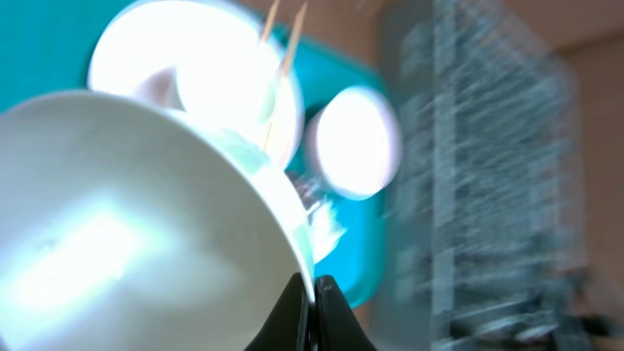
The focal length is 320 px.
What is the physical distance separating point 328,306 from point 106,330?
9.9 centimetres

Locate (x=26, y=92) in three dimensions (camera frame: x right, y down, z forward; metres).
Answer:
(-0.201, -0.059, 0.220)

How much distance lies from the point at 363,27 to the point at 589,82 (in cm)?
71.6

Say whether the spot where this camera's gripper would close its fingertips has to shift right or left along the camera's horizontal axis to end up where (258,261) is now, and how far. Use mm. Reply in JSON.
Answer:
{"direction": "left", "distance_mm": 20}

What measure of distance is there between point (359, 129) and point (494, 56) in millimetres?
384

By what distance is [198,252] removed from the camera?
13.1 centimetres

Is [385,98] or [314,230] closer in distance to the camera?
[314,230]

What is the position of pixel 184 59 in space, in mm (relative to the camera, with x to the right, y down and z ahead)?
(-115, -105, 282)

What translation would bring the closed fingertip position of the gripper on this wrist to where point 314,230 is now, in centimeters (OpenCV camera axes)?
(0.2, 1.9, 21.8)

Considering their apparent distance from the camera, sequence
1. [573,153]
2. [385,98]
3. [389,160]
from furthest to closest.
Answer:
[573,153] → [385,98] → [389,160]

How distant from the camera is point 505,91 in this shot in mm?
617

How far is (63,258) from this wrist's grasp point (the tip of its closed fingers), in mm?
92

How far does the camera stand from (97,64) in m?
0.228

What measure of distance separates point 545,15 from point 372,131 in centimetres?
57.9

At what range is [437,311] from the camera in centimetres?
34.4

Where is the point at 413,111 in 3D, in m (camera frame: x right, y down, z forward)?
(0.129, -0.083, 0.404)

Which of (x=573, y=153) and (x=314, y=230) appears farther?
(x=573, y=153)

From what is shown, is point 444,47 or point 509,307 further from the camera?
point 509,307

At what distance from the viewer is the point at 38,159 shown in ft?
0.330

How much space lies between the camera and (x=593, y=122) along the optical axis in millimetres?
770

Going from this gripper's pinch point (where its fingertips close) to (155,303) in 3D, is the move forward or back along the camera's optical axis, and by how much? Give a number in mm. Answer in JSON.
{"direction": "forward", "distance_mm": 31}

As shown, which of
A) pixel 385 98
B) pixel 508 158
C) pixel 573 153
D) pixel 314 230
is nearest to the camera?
pixel 314 230

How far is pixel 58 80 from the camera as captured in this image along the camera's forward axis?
0.755 ft

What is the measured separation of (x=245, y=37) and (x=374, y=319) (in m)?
0.362

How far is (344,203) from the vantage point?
39.1cm

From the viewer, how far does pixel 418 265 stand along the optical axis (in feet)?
1.211

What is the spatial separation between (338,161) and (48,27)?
0.273 meters
